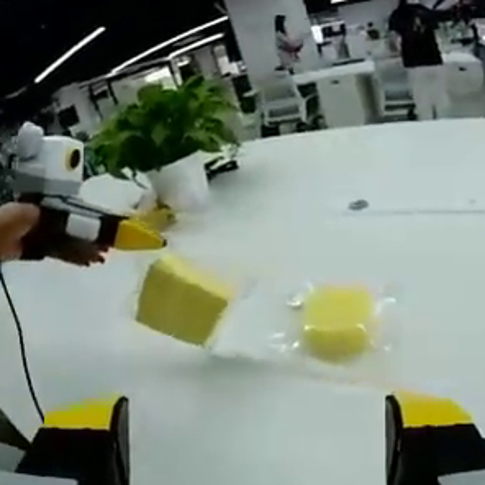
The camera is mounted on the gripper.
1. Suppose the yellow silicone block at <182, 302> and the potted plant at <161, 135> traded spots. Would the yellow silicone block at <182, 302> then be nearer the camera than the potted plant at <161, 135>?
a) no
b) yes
a) no
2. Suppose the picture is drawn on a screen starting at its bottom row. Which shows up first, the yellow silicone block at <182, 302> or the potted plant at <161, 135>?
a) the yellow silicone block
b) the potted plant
a) the yellow silicone block
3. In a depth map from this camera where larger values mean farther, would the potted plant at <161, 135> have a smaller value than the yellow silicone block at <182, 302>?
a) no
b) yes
a) no
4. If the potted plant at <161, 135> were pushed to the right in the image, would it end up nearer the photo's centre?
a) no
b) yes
b) yes
